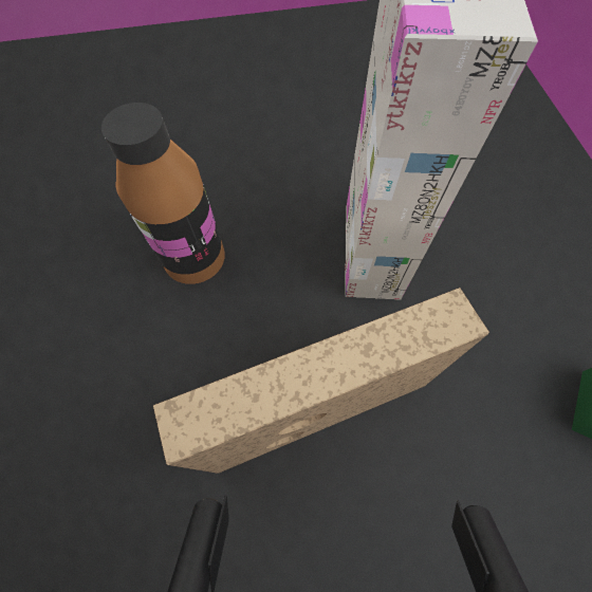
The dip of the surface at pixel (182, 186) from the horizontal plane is 66°.
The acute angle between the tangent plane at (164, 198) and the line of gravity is 24°.
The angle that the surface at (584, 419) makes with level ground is 90°.
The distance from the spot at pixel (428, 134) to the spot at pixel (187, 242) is 6.2 inches.
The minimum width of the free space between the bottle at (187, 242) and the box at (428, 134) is 3.7 inches.
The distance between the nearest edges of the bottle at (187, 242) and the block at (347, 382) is 4.2 inches.
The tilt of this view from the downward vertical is 26°.
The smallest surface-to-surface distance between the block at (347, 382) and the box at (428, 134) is 1.6 inches.
